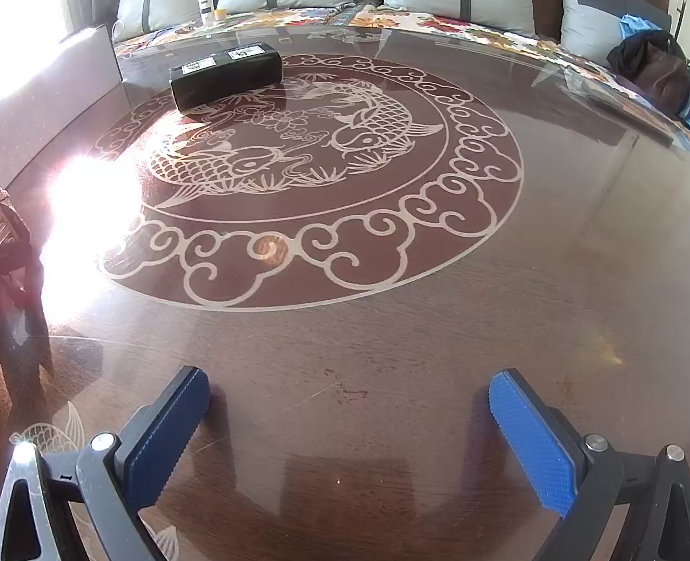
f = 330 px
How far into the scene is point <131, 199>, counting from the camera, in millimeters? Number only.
179
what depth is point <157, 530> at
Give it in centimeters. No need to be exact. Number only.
8
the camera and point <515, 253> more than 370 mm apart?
No
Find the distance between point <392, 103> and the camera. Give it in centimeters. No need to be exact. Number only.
24
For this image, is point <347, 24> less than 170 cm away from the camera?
Yes
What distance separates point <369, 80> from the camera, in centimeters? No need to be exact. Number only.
27
